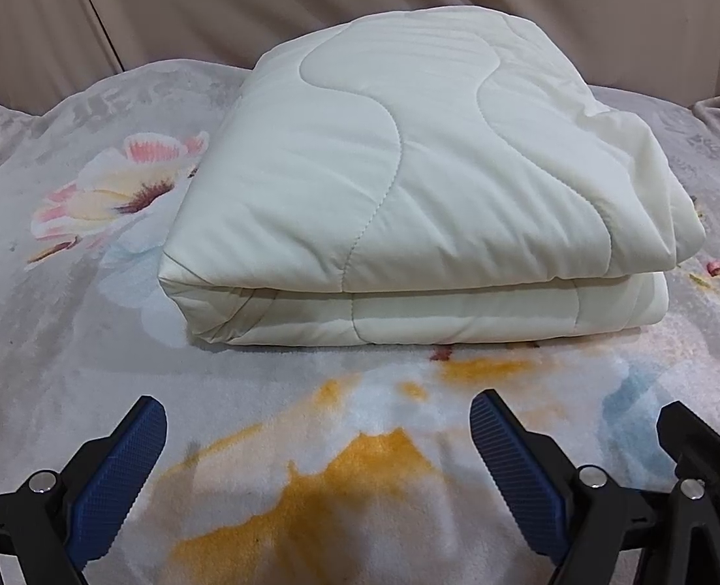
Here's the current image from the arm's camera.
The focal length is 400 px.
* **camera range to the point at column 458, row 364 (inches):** 7
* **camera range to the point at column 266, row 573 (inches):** 4
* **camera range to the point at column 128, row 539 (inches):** 4
